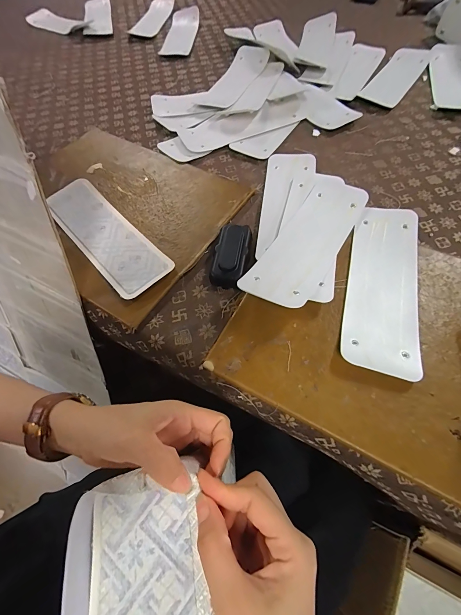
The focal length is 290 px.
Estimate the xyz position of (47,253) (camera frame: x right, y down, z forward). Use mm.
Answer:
(-240, -71, 375)

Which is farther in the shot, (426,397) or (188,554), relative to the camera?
(426,397)

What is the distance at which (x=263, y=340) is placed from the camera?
0.350 meters

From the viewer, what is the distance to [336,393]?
1.018 ft

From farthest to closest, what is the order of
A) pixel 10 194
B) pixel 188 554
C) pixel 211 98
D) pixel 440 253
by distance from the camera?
pixel 211 98 → pixel 440 253 → pixel 10 194 → pixel 188 554

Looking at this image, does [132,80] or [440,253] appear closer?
[440,253]

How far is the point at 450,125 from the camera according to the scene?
580 millimetres

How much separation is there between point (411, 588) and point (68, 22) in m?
1.672

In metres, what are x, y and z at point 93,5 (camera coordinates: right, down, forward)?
(-0.457, -1.007, 0.953)

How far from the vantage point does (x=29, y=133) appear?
0.630m

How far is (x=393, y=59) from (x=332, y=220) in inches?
24.23

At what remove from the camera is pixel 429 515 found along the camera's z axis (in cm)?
29.6

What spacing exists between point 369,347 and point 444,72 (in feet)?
2.644

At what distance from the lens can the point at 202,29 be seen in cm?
87.6

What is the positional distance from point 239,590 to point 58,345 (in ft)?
1.640

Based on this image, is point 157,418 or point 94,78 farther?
point 94,78

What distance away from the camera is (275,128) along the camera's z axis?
1.921 feet

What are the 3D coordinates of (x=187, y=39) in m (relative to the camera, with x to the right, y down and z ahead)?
(-0.127, -0.786, 0.838)

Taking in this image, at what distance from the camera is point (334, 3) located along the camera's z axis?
0.930 metres

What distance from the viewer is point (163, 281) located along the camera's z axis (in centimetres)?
40.0

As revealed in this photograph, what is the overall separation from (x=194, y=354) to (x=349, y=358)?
0.596ft

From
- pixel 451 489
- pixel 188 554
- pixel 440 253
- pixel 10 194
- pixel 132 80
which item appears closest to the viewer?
pixel 188 554

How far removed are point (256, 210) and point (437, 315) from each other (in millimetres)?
303
